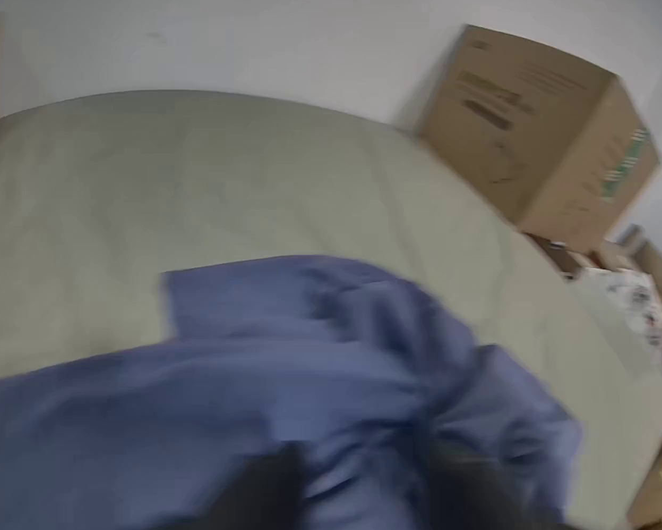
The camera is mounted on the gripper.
What's the camera depth reading for the spot at pixel 171,103? (Unit: m) 0.612
Please report the distance between the lens and the spot at pixel 232,86. (Unit: m) 0.821
depth of the spot at pixel 398,410
(Unit: m) 0.196
Depth reading at the spot at pixel 240,187? (Unit: m) 0.392
Which one is closer up, the spot at pixel 201,137 or the spot at pixel 423,135? spot at pixel 201,137
